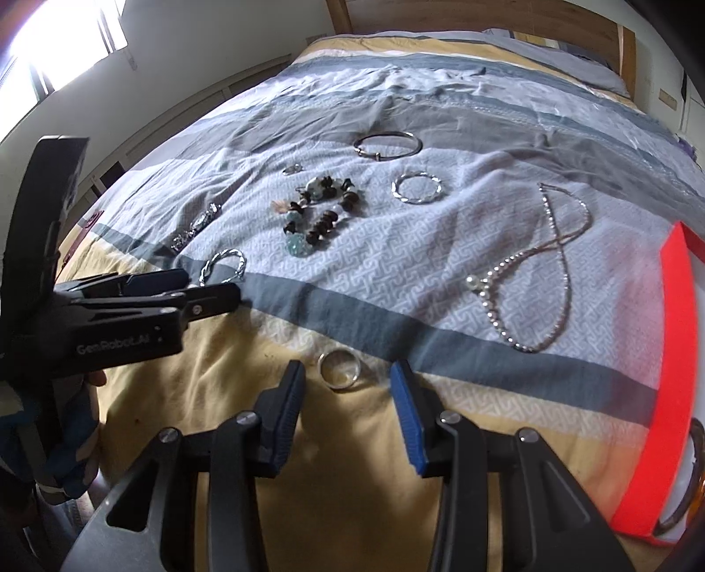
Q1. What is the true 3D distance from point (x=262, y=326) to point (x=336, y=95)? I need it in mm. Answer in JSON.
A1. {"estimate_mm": 478}

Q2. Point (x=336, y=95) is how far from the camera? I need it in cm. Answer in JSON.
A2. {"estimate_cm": 40.9}

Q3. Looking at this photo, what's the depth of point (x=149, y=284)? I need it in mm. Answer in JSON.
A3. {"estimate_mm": 163}

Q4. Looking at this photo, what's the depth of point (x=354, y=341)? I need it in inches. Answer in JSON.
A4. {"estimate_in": 5.1}

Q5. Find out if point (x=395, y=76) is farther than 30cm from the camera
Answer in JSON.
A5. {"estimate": true}

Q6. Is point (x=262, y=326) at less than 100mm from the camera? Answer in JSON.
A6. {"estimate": false}

